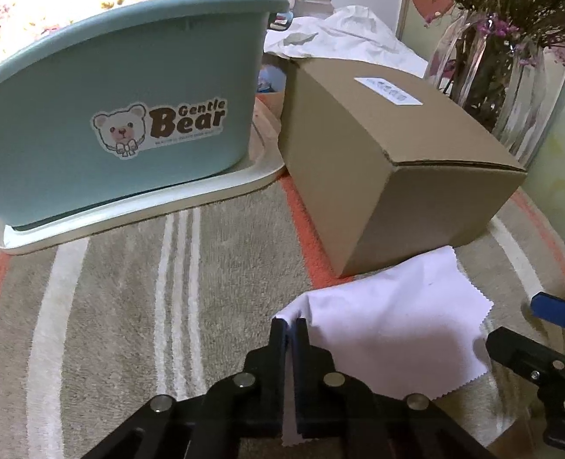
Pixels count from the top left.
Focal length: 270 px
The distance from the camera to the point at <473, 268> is 182 millimeters.
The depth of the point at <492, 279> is 175 millimeters.
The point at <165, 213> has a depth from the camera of 205 millimeters.
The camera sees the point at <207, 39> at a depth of 150 millimeters.
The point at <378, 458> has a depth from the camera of 41 millimeters.
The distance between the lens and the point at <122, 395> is 108 millimeters.
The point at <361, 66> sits 200 millimeters from the camera.
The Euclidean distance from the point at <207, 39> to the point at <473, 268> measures 271 millimeters.
